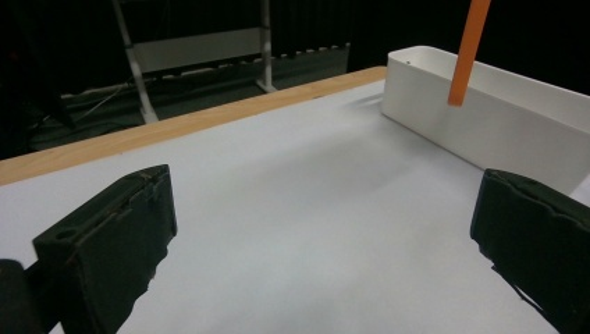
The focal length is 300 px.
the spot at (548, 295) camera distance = 68 millimetres.
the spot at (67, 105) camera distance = 1761 millimetres.
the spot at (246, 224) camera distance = 304 millimetres.
